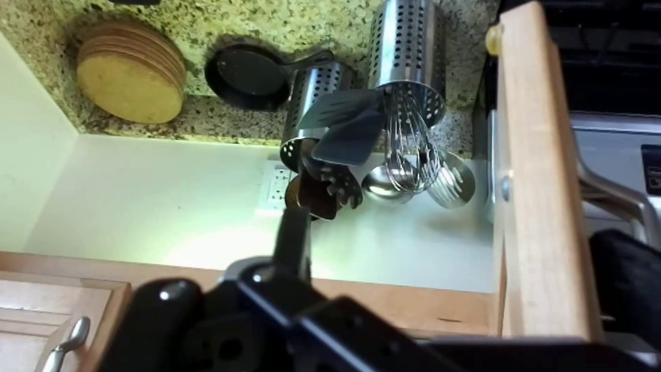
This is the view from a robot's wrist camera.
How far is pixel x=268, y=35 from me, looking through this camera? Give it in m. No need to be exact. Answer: Pixel x=268, y=35 sits about 0.87 m away.
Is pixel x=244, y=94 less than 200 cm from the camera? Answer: yes
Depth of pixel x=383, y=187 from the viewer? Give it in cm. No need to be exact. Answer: Close to 74 cm.
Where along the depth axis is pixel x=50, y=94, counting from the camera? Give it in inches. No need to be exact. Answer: It's about 36 in away.
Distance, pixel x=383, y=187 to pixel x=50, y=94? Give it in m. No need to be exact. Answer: About 0.62 m, straight-line.
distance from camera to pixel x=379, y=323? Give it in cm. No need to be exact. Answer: Around 9 cm.
